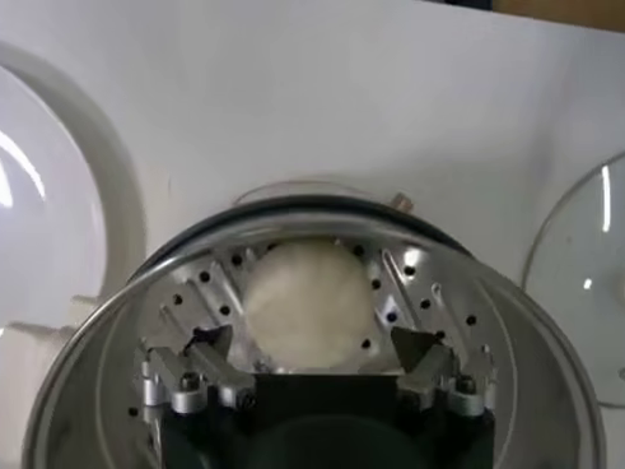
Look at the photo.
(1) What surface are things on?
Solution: A white tabletop
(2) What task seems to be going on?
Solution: The gripper seems to be placing a bun into a steamer or taking it out.
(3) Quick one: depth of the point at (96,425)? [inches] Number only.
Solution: 10.7
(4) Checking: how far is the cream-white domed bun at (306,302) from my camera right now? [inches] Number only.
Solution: 8.7
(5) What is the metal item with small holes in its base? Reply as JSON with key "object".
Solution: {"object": "steamer pot"}
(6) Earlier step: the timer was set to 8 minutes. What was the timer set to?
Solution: The timer was set to 8 minutes.
